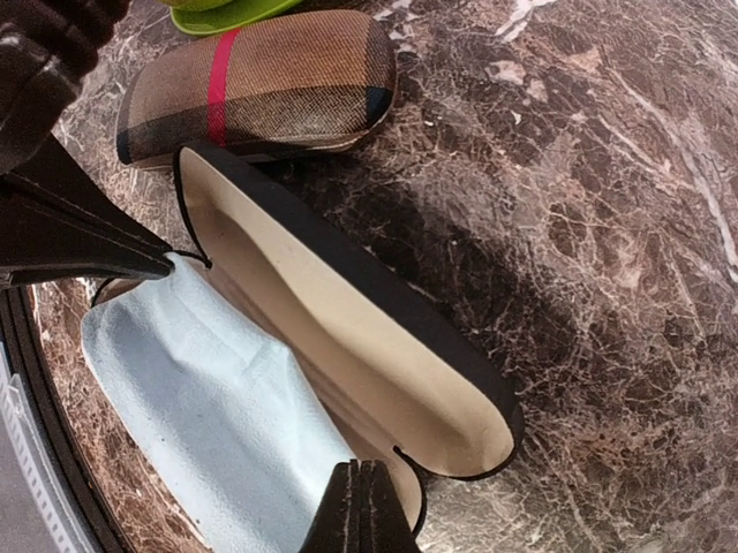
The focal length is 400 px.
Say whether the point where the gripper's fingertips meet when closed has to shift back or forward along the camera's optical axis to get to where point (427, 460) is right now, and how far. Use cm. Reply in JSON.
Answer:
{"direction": "forward", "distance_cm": 3.0}

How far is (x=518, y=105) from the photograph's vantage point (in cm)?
13.8

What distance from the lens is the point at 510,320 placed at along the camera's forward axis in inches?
5.17

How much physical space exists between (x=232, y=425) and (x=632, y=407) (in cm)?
13.8

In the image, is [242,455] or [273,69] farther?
[273,69]

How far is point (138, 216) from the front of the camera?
0.669 ft

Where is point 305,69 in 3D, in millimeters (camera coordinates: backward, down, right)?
(-132, -77, -20)

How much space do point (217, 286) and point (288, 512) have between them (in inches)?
3.89

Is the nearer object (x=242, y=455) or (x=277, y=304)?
(x=242, y=455)

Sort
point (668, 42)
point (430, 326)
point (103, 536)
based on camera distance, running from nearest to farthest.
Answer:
point (430, 326) < point (668, 42) < point (103, 536)

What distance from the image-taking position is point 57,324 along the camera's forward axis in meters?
0.228

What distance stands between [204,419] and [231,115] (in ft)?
0.379

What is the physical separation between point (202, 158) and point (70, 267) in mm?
58

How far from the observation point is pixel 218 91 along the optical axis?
14.5 centimetres

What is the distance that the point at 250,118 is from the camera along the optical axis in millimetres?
143

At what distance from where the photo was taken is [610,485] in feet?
0.361

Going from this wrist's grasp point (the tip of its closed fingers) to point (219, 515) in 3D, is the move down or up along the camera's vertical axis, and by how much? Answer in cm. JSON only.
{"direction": "down", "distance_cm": 2.1}

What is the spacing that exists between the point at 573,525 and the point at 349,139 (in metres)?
0.168

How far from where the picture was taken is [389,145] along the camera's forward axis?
155 millimetres

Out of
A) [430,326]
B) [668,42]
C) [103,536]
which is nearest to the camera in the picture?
[430,326]

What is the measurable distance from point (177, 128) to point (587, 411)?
202 millimetres

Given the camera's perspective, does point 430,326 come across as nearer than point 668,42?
Yes

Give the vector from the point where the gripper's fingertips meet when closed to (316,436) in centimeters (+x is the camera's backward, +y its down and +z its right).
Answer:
(-1.4, -0.6, -1.2)

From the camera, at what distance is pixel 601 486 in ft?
0.365

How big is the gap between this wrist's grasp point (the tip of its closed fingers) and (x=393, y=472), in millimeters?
42

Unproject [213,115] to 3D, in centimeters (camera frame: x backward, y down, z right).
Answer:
(-14.8, -6.7, -6.0)

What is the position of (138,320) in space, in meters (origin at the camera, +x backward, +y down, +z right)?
(-0.134, 0.017, -0.084)
